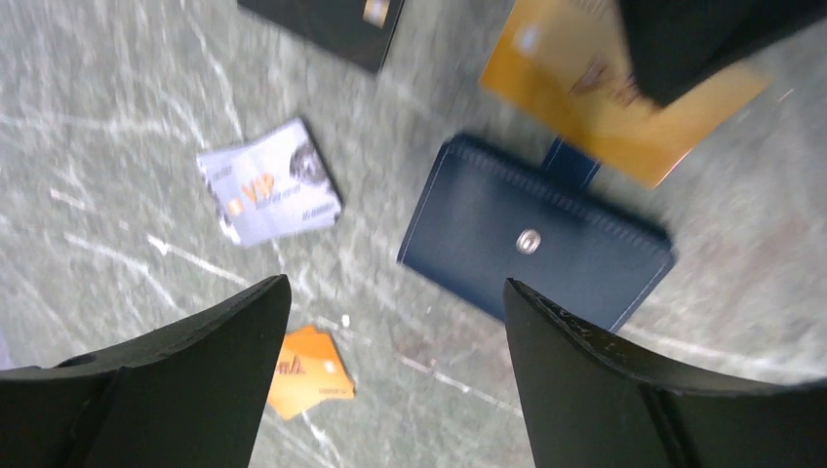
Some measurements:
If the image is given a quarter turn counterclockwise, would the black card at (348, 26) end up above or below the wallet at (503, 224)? below
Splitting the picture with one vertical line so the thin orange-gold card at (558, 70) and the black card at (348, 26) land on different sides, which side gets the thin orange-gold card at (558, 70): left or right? right
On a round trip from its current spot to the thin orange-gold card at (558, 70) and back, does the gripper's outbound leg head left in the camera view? no
